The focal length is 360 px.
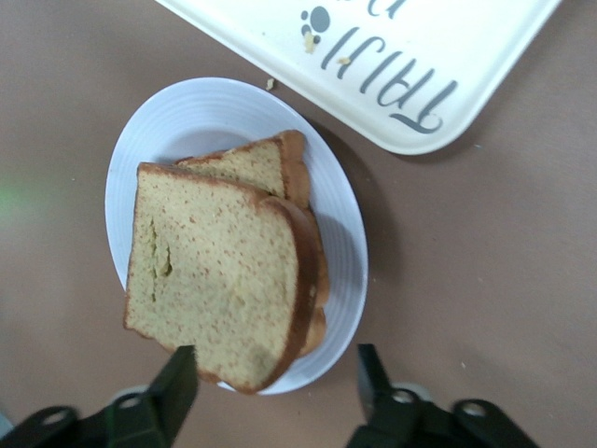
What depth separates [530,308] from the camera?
0.639ft

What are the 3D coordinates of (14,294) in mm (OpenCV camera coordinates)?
(-380, 92, 476)

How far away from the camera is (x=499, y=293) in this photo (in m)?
0.20

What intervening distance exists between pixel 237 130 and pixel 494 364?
0.21 meters

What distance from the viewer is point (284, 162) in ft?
0.63

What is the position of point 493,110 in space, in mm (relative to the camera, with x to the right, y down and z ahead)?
(99, -59, 184)

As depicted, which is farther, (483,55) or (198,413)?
(198,413)

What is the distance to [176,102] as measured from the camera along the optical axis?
23.3 cm

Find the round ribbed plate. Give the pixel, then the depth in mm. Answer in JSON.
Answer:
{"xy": [206, 112], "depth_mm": 228}

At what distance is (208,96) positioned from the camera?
0.731 feet

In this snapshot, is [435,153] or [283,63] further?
[283,63]

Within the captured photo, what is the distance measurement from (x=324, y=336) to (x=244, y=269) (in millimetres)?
72

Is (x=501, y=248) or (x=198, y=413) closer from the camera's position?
(x=501, y=248)

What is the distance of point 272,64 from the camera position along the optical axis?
0.23 metres

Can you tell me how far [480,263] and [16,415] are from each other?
708mm

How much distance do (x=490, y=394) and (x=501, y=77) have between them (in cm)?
17.8

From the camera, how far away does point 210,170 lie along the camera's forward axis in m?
0.22

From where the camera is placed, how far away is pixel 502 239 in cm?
19.4
